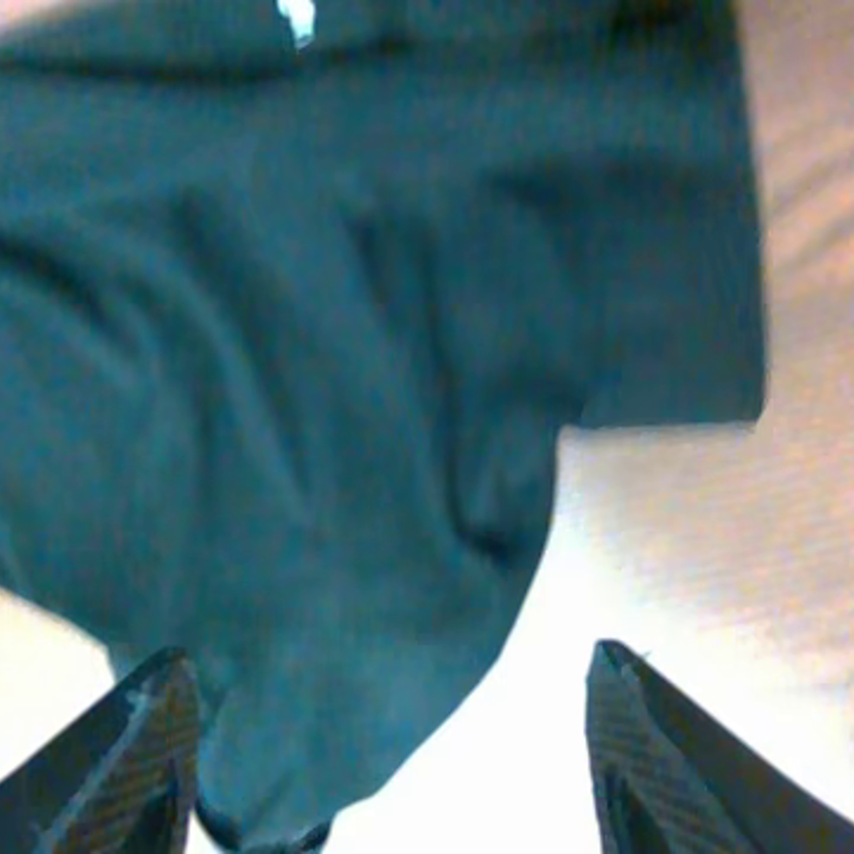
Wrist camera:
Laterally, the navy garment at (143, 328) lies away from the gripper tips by twelve centimetres left.
